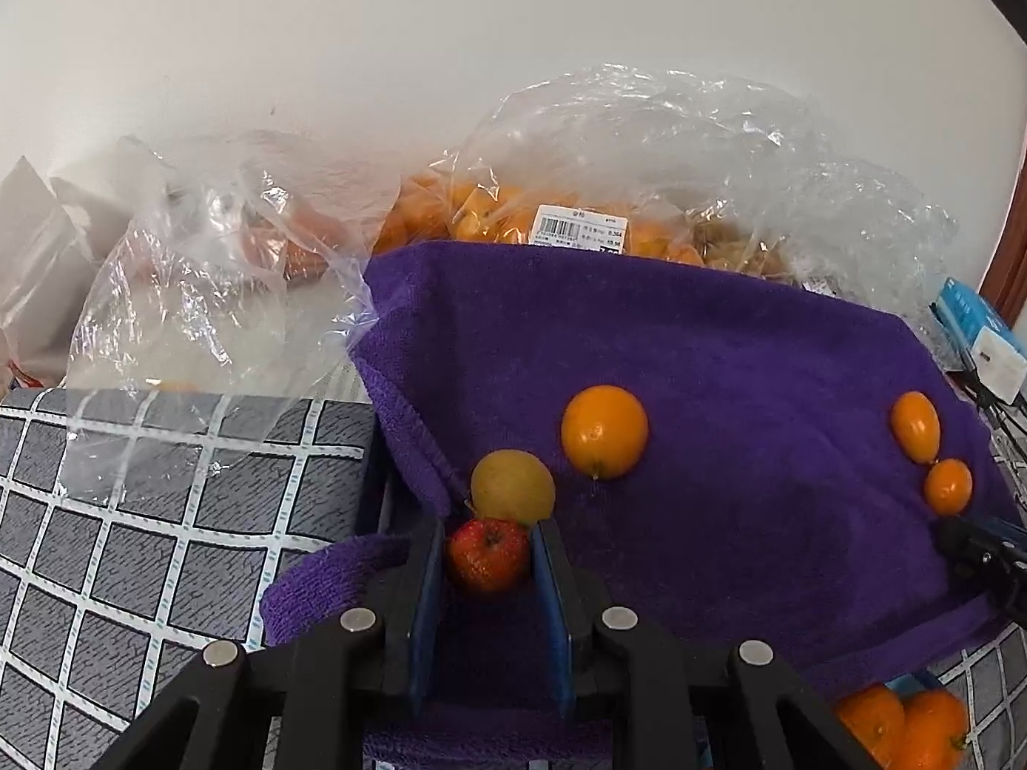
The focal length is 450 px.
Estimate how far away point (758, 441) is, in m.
0.174
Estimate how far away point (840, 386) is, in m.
0.205
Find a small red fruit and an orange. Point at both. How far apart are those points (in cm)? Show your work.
Small red fruit: at (486, 549), depth ≈ 10.6 cm
Orange: at (605, 422), depth ≈ 14.6 cm
Offset in the image plane ≈ 5.0 cm
Depth offset = 14.6 − 10.6 = 4.0 cm
Total distance = √(offset in the image plane² + depth offset²) = √(5.0² + 4.0²) = 6.4 cm
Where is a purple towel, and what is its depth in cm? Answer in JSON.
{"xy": [770, 512], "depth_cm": 14.9}
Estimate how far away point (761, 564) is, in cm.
13.5
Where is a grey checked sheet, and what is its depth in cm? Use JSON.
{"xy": [149, 600], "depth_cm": 11.7}
